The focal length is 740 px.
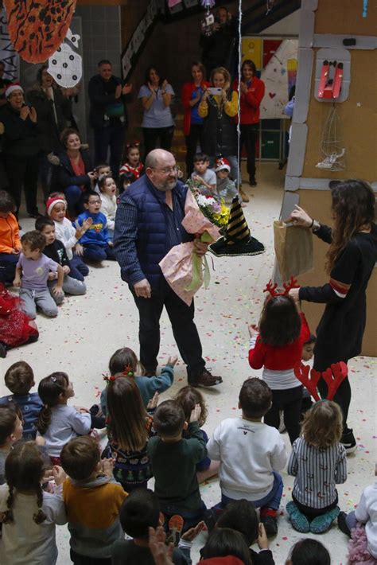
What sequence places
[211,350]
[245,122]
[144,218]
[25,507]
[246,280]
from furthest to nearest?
[245,122] > [246,280] > [211,350] > [144,218] > [25,507]

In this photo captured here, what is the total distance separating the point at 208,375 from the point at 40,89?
5118 mm

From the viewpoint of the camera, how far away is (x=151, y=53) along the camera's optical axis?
11906 millimetres

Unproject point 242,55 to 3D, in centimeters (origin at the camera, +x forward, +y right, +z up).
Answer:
(1147, 84, 354)

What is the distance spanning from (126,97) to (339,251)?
647 centimetres

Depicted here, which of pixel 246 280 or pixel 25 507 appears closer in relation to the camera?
pixel 25 507

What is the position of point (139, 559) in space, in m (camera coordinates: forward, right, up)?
(2.81, -0.19, -1.06)

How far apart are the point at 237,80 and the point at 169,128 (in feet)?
3.85

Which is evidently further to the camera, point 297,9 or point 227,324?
point 297,9

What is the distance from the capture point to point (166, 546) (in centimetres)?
266

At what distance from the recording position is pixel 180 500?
12.1ft

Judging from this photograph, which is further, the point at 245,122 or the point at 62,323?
the point at 245,122

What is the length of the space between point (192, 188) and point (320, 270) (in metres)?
1.19

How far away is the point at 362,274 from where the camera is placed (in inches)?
163

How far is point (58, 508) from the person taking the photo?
3.29 m

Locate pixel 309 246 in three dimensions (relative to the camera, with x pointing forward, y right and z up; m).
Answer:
(4.94, 0.81, 0.24)

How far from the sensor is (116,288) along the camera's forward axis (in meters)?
7.14

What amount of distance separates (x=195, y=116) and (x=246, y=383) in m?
6.98

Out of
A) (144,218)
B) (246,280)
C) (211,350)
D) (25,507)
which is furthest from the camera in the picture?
(246,280)

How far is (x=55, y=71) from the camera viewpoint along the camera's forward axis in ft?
22.4

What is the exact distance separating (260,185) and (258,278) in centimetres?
381

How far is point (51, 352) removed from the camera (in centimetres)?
588

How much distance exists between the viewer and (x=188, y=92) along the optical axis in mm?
10031
